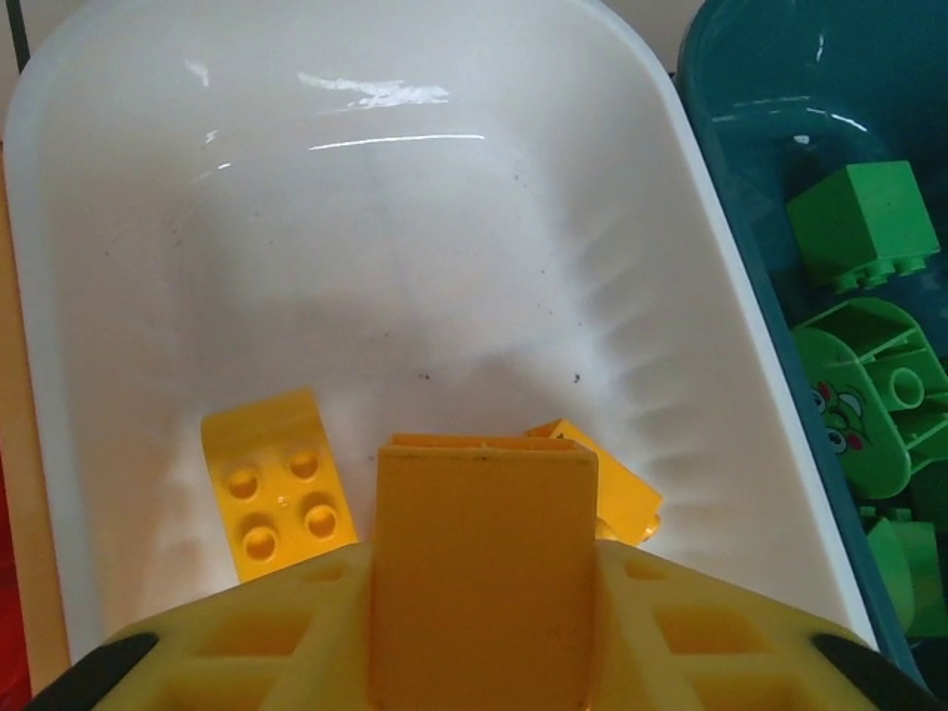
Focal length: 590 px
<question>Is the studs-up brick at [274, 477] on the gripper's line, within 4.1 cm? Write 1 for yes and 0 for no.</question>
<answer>0</answer>
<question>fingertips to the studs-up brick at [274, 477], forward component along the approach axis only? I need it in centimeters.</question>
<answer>around 5.7 cm</answer>
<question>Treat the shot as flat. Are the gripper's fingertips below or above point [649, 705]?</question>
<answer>above</answer>
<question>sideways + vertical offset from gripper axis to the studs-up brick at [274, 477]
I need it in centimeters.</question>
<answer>left 5.4 cm; down 2.6 cm</answer>
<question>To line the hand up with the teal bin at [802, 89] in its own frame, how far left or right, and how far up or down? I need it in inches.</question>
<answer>right 5.3 in; up 2.6 in</answer>
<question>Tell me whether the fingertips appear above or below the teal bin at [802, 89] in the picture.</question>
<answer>below</answer>
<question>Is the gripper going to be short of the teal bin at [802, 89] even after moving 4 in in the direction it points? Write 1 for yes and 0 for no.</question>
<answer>1</answer>
